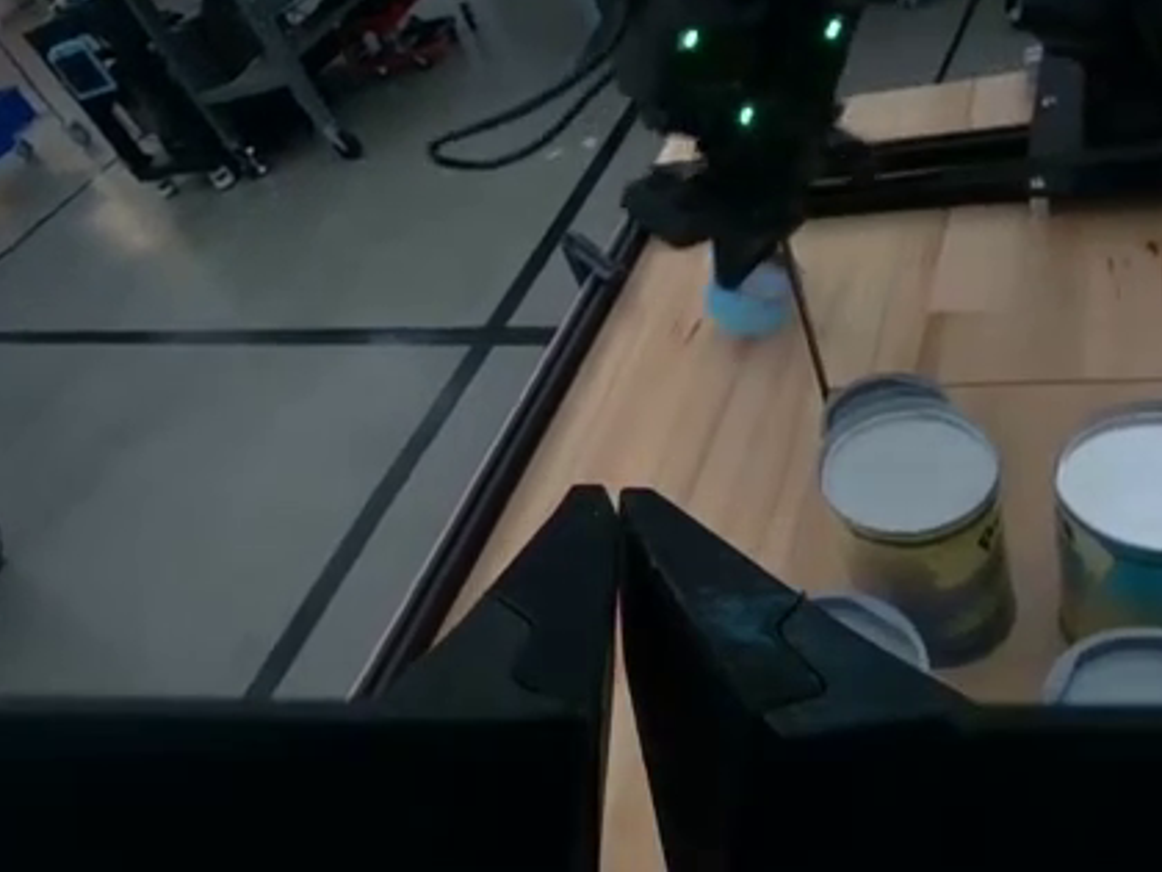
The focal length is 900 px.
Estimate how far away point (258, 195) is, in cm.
418.6
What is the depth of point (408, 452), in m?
2.30
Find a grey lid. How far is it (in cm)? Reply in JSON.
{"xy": [878, 613], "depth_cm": 32.6}
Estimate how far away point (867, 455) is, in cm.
36.2
